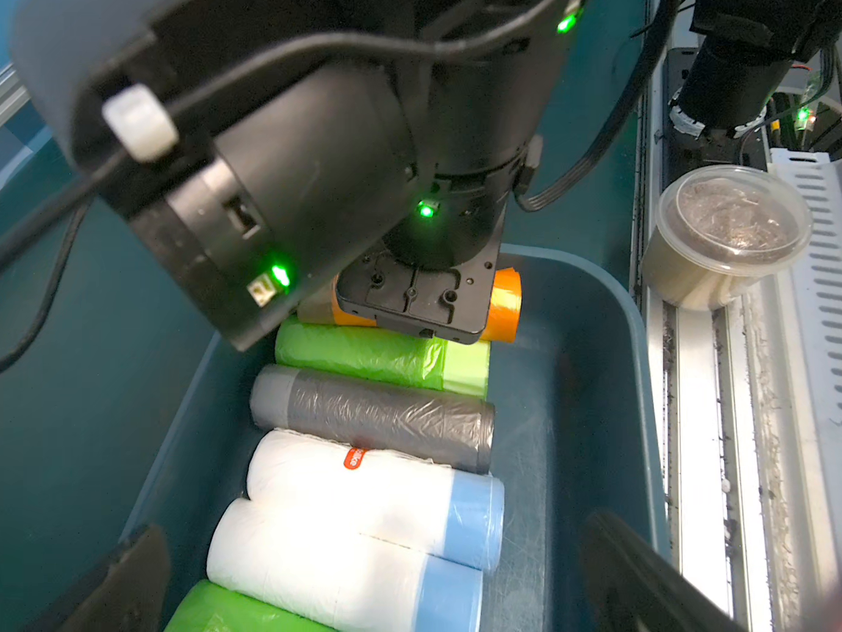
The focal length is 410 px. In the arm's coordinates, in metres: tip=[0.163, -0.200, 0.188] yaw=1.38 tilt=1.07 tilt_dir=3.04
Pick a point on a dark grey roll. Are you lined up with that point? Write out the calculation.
Dark grey roll: pixel (433, 424)
Going straight down, the gripper lands at: (409, 559)
Offset right in the image ≈ 0.018 m
Offset up in the image ≈ 0.061 m
Image right, in the arm's axes = (cos(yaw), sin(yaw)) = (cos(1.38), sin(1.38)) = (0.190, 0.982)
Image up, in the arm's axes = (-sin(yaw), cos(yaw)) = (-0.982, 0.190)
Move = offset right × image right + offset up × image up = 0.018 × (0.190, 0.982) + 0.061 × (-0.982, 0.190) = (-0.056, 0.029) m
New position = tip + move = (0.163, -0.200) + (-0.056, 0.029) = (0.107, -0.171) m
Distance to move = √((-0.056)² + 0.029²) = 0.063 m
Lined up (within 0.02 m)? 0.063 ≥ 0.02, so no
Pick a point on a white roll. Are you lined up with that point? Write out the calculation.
White roll: pixel (404, 501)
Going straight down, the gripper lands at: (409, 559)
Offset right in the image ≈ -0.001 m
Offset up in the image ≈ 0.024 m
Image right, in the arm's axes = (cos(yaw), sin(yaw)) = (cos(1.38), sin(1.38)) = (0.190, 0.982)
Image up, in the arm's axes = (-sin(yaw), cos(yaw)) = (-0.982, 0.190)
Move = offset right × image right + offset up × image up = -0.001 × (0.190, 0.982) + 0.024 × (-0.982, 0.190) = (-0.024, 0.004) m
New position = tip + move = (0.163, -0.200) + (-0.024, 0.004) = (0.139, -0.196) m
Distance to move = √((-0.024)² + 0.004²) = 0.024 m
Lined up (within 0.02 m)? 0.024 ≥ 0.02, so no
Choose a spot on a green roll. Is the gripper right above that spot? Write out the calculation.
Green roll: pixel (368, 353)
Going straight down, the gripper lands at: (409, 559)
Offset right in the image ≈ -0.019 m
Offset up in the image ≈ 0.104 m
Image right, in the arm's axes = (cos(yaw), sin(yaw)) = (cos(1.38), sin(1.38)) = (0.190, 0.982)
Image up, in the arm's axes = (-sin(yaw), cos(yaw)) = (-0.982, 0.190)
Move = offset right × image right + offset up × image up = -0.019 × (0.190, 0.982) + 0.104 × (-0.982, 0.190) = (-0.106, 0.001) m
New position = tip + move = (0.163, -0.200) + (-0.106, 0.001) = (0.057, -0.199) m
Distance to move = √((-0.106)² + 0.001²) = 0.106 m
Lined up (within 0.02 m)? 0.106 ≥ 0.02, so no
